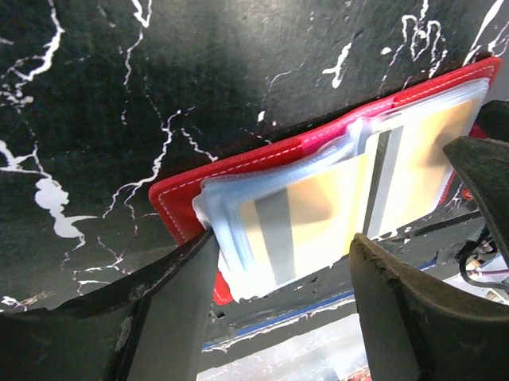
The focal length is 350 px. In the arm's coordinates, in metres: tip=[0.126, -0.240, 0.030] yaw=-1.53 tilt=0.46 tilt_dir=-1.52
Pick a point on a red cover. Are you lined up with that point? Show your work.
Red cover: at (172, 194)
Where the gripper would land: (276, 226)
Error right in the image: about -0.036 m
Error up in the image: about 0.031 m
Image right, in the arm's axes = (cos(yaw), sin(yaw)) = (cos(-1.53), sin(-1.53)) = (0.041, -0.999)
Image up, in the arm's axes = (-sin(yaw), cos(yaw)) = (0.999, 0.041)
Move = error right * image right + error up * image up = -0.036 * (0.041, -0.999) + 0.031 * (0.999, 0.041) = (0.029, 0.037) m
New position = tip + move = (0.126, -0.240) + (0.029, 0.037) = (0.155, -0.203) m
Distance to move = sqrt(0.029^2 + 0.037^2) = 0.047 m
Lined up (within 0.02 m)? 0.047 >= 0.02, so no
